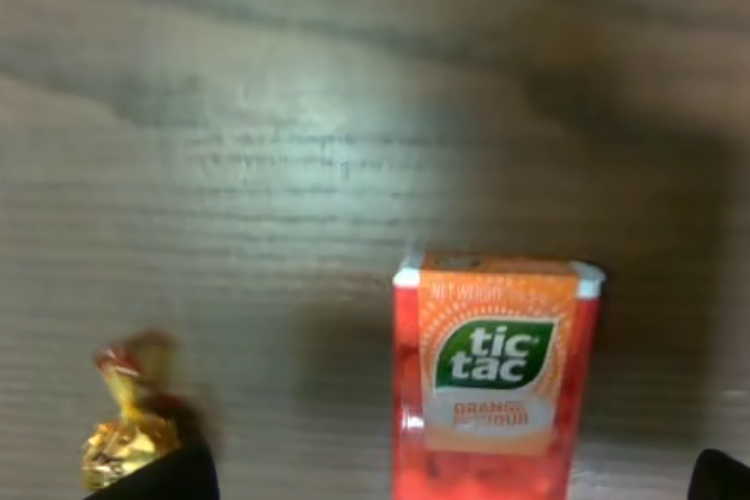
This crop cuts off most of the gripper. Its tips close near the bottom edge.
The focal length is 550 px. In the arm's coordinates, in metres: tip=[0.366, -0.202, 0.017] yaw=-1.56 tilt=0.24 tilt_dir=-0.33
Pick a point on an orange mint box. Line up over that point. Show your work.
Orange mint box: pixel (495, 314)
Going straight down, the gripper lands at: (441, 437)
Gap right in the picture ~ 0.010 m
Gap up in the picture ~ 0.027 m
Picture right, in the arm's axes = (cos(yaw), sin(yaw)) = (cos(-1.56), sin(-1.56)) = (0.011, -1.000)
Picture up, in the arm's axes = (-sin(yaw), cos(yaw)) = (1.000, 0.011)
Move = gap right * picture right + gap up * picture up = 0.010 * (0.011, -1.000) + 0.027 * (1.000, 0.011) = (0.027, -0.010) m
Goal = tip + move = (0.366, -0.202) + (0.027, -0.010) = (0.393, -0.212) m
Distance to move = sqrt(0.027**2 + (-0.010)**2) = 0.029 m
Already lined up (within 0.02 m)? 0.029 >= 0.02, so no
